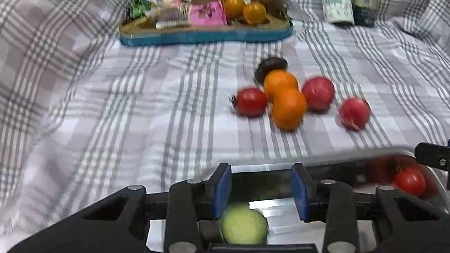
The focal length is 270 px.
Is the red tomato near (249, 101) narrow enough for the fingers, given they open to 50 mm? True or false?
true
which direction does the red fruit near (317, 90) need to be dragged to reach the red tomato near (249, 101), right or left?
left
To drag the patterned bottle across to the red tomato near (249, 101), does it go up or down in the image?
down
In camera depth, does carrying the patterned bottle to the red tomato near (249, 101) take it farther from the lens or closer to the lens?
closer
With the red tomato near (249, 101) as reference, answer right or left: where is the patterned bottle in the image?
right
Vertical direction only, in the image: which way is the patterned bottle from the red fruit near (317, 90), up or down?
up
Suppose the red fruit near (317, 90) doesn't move. Would the patterned bottle have to travel farther from the camera or closer to the camera to reach it?
closer
